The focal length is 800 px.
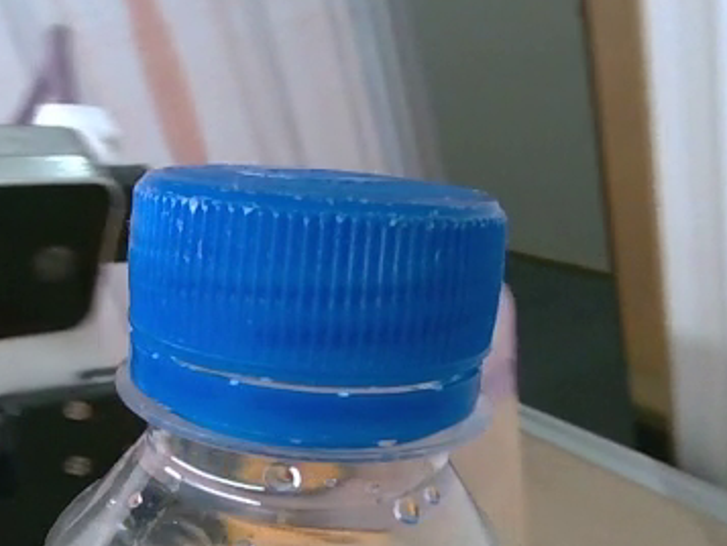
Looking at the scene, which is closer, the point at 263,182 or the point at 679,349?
the point at 263,182

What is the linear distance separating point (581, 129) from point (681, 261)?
1.92 m

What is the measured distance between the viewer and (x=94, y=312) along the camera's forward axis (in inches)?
7.16

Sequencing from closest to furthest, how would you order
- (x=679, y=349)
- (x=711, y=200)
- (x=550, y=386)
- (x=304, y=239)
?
1. (x=304, y=239)
2. (x=711, y=200)
3. (x=679, y=349)
4. (x=550, y=386)

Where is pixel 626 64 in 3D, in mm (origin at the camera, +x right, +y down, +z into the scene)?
(229, -183, 765)

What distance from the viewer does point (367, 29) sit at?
2.845 ft

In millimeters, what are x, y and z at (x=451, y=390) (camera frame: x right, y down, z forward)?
(8, 11, 77)

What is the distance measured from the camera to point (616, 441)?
0.96 meters

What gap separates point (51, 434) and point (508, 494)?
0.42m

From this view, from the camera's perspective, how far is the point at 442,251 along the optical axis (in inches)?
2.86

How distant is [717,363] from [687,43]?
0.30 metres

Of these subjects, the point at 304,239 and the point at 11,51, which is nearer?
the point at 304,239

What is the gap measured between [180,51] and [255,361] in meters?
0.75

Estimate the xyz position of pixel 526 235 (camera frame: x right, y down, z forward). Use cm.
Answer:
(59.0, -13.2, 308.5)

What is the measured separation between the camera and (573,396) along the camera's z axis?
2.29 metres

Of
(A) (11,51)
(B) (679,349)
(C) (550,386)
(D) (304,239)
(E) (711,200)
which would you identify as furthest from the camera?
(C) (550,386)

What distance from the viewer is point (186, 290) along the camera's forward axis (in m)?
0.07

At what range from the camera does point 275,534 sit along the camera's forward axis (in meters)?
0.07

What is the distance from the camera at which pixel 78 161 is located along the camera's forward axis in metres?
0.16

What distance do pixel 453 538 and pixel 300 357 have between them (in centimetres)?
2.7

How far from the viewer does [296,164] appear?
2.815ft

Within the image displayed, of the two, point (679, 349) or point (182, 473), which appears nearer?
point (182, 473)

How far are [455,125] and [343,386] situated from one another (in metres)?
3.16
